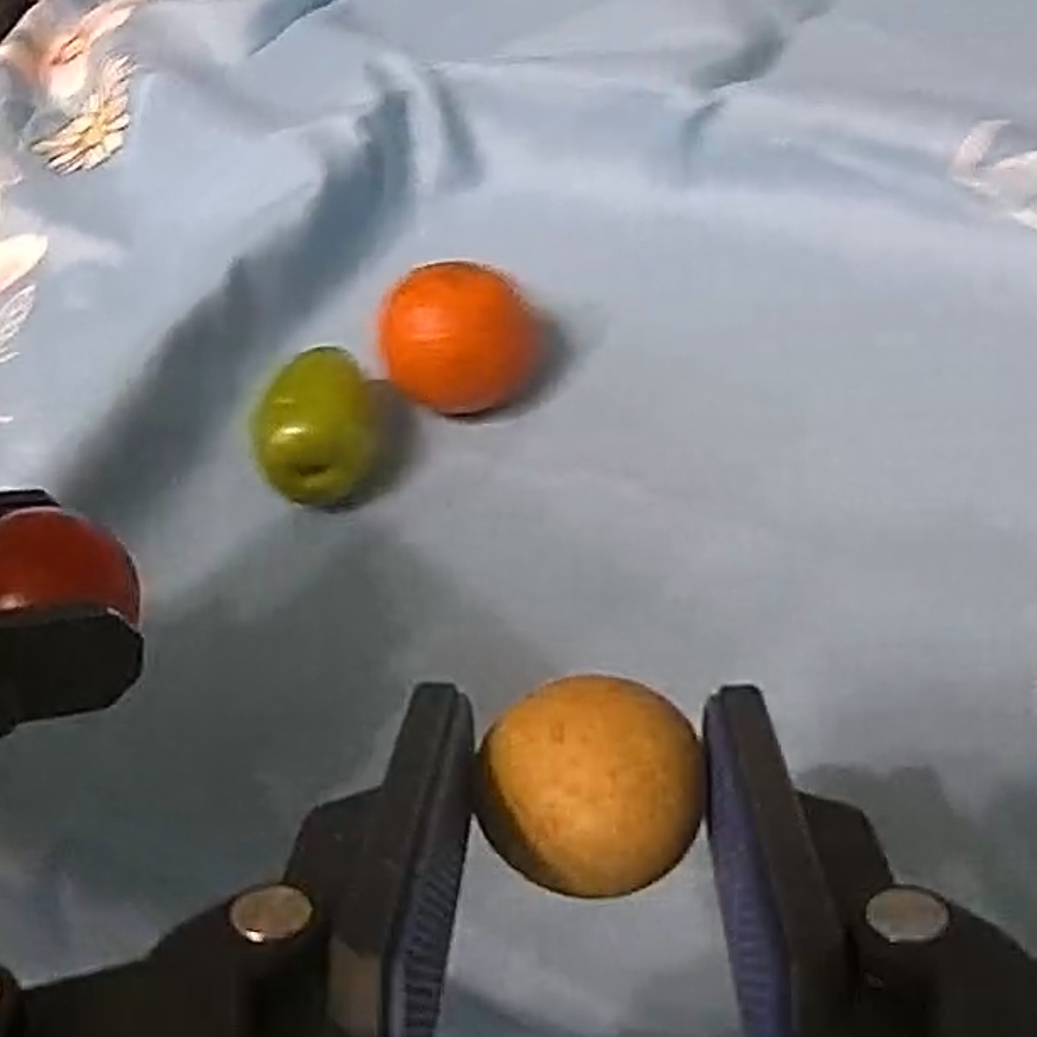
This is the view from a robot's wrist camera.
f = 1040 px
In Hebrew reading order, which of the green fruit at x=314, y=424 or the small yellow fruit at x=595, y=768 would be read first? the small yellow fruit
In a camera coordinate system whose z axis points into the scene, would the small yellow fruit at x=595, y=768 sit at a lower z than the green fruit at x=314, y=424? yes
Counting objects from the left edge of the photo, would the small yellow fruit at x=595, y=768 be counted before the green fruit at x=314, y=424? no
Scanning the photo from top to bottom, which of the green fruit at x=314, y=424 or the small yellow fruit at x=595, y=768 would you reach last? the small yellow fruit
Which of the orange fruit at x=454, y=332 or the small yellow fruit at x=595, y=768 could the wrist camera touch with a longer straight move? the orange fruit
